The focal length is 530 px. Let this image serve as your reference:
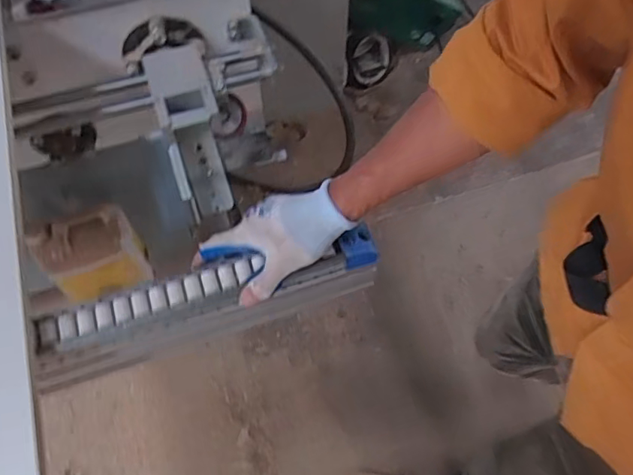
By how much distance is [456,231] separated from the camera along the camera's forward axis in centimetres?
154.2

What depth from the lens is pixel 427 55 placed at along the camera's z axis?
1841mm

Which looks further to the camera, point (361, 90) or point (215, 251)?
point (361, 90)

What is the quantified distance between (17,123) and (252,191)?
893 mm

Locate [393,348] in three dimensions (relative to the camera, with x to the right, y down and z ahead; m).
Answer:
(0.203, 0.290, 1.392)

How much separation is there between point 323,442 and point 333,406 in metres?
0.089

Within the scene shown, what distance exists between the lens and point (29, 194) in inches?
39.20

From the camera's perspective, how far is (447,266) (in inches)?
59.56

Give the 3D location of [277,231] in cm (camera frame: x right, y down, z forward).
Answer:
(-3.8, -0.5, 51.6)

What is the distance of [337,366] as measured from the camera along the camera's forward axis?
1.367m

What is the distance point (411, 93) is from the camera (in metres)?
1.801

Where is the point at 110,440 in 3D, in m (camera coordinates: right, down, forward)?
(-0.483, 0.475, 1.249)

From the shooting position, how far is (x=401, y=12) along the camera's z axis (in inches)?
67.20

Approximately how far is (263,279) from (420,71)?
151.7 centimetres

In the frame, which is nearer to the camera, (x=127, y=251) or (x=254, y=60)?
(x=254, y=60)

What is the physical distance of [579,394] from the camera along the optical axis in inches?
21.62

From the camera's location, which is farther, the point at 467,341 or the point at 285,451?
the point at 467,341

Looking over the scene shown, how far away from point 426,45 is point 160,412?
4.657 feet

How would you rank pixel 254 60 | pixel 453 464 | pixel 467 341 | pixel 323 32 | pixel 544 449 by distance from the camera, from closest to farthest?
1. pixel 544 449
2. pixel 254 60
3. pixel 453 464
4. pixel 467 341
5. pixel 323 32

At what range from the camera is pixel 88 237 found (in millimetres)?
1033

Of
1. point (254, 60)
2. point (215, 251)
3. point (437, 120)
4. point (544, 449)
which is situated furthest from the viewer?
point (254, 60)

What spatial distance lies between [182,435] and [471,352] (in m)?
0.746

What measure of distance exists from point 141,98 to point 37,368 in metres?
0.422
